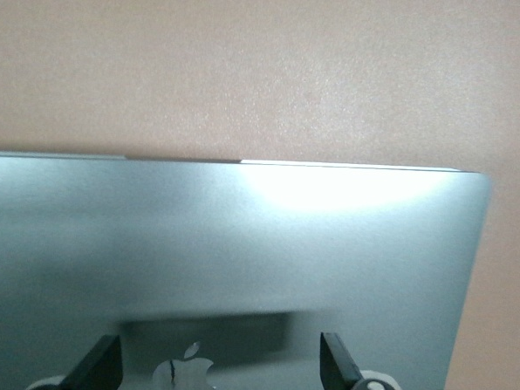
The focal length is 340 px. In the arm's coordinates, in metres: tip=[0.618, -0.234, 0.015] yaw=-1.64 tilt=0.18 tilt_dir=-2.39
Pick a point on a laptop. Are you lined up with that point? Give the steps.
Laptop: pixel (218, 265)
Going straight down, the gripper lands at: (220, 329)
Gap right in the image ~ 0.000 m
Gap up in the image ~ 0.035 m
Image right, in the arm's axes = (cos(yaw), sin(yaw)) = (cos(-1.64), sin(-1.64)) = (-0.069, -0.998)
Image up, in the arm's axes = (-sin(yaw), cos(yaw)) = (0.998, -0.069)
Move = gap right * image right + gap up * image up = 0.000 * (-0.069, -0.998) + 0.035 * (0.998, -0.069) = (0.035, -0.002) m
Goal = tip + move = (0.618, -0.234) + (0.035, -0.002) = (0.653, -0.236) m
Length of the move = sqrt(0.035**2 + (-0.002)**2) = 0.035 m
Lined up (within 0.02 m)? 0.035 >= 0.02, so no
